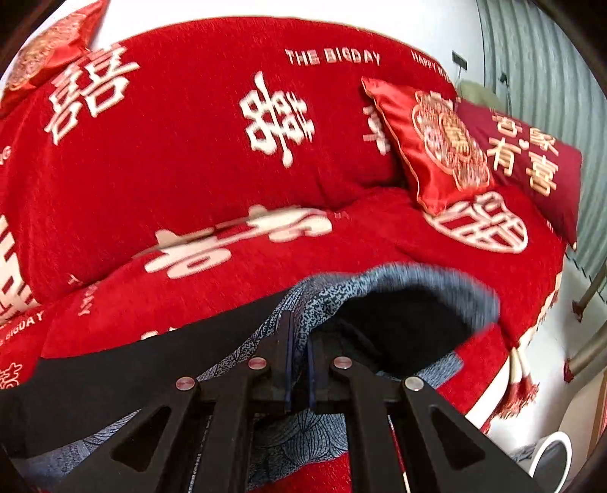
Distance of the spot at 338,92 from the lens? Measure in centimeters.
About 43.8 centimeters
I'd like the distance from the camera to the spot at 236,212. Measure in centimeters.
About 44.5 centimeters
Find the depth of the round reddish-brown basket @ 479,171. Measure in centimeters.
The camera can't see the round reddish-brown basket from here.
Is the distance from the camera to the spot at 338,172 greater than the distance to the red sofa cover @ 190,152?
Yes
